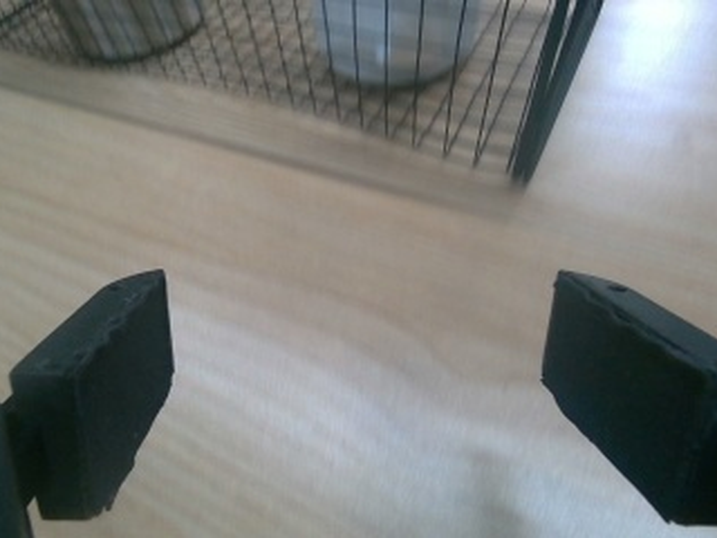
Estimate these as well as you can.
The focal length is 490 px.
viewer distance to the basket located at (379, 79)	24.2 centimetres.
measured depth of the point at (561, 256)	17.9 centimetres.
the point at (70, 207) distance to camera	21.0 centimetres.
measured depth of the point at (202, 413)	15.1 centimetres.
